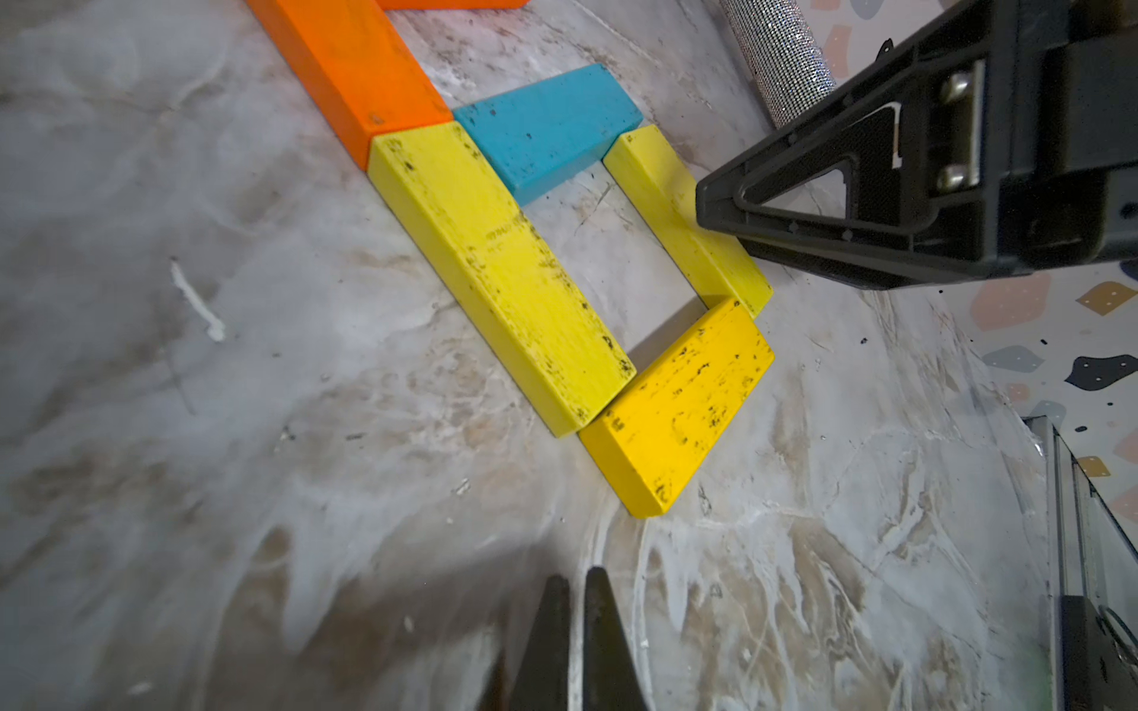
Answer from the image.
Query: How broad is the bottom yellow block near 658,431? No need to be exact.
Result: approx. 31 mm
Query: Give an estimate of the overall length of the deep yellow block near 432,176. No need to be exact.
Result: approx. 88 mm
Query: How broad is the deep yellow block near 432,176? No need to be exact.
Result: approx. 30 mm
Query: How far back from the lens is the orange top bar near 338,40? No need to be exact.
Result: approx. 107 mm
